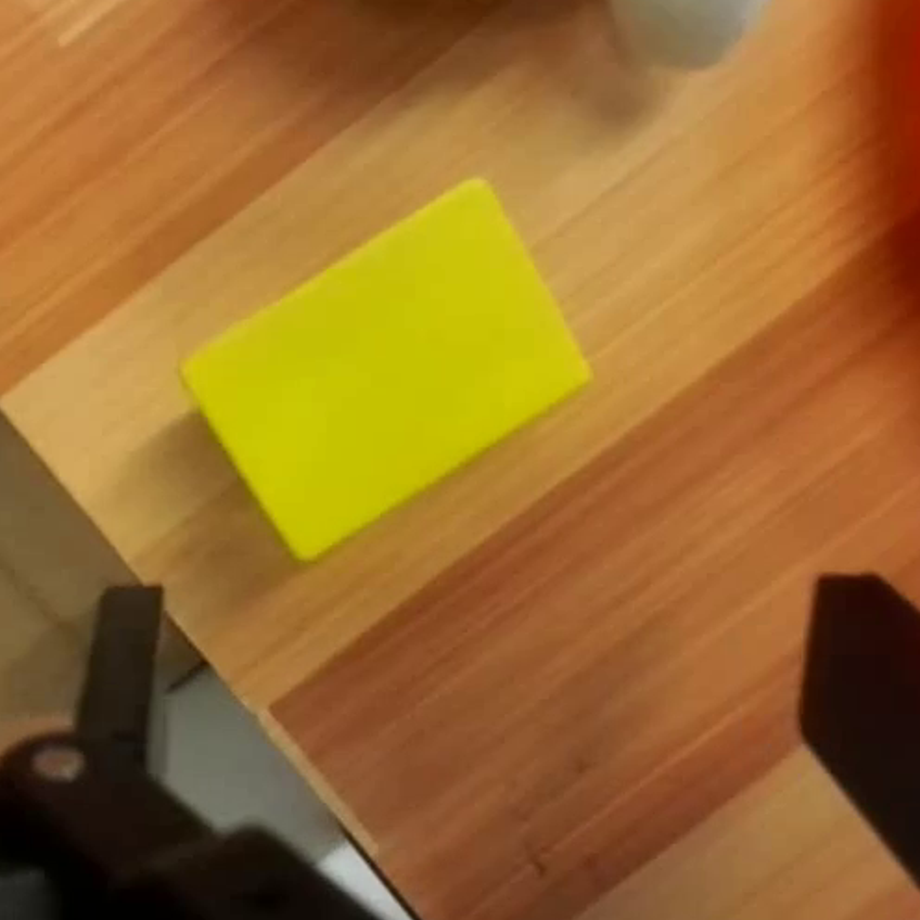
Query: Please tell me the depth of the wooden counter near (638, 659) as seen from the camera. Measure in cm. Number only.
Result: 19.6
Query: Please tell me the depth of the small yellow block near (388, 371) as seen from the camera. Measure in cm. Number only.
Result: 14.8
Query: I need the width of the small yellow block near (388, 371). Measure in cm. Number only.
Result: 2.6
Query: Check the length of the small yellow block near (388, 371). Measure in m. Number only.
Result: 0.039
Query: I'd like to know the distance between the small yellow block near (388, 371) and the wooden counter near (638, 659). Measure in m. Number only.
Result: 0.073
